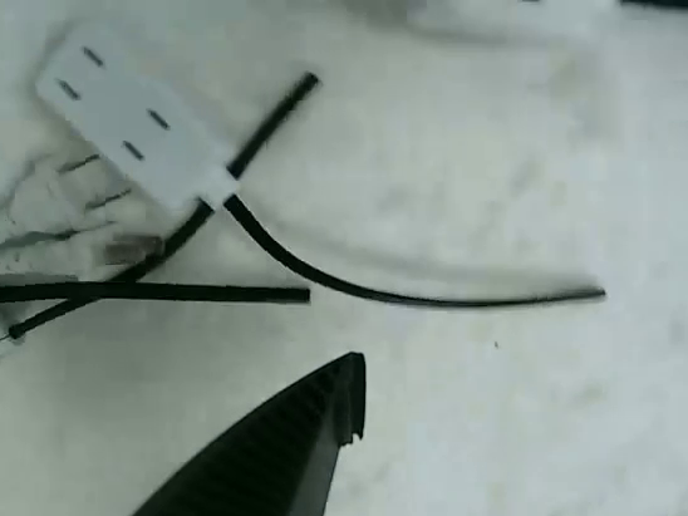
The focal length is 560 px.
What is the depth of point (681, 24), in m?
0.170
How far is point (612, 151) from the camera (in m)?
0.180
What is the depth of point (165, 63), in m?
0.174
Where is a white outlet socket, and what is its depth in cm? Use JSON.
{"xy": [137, 122], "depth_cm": 17.9}
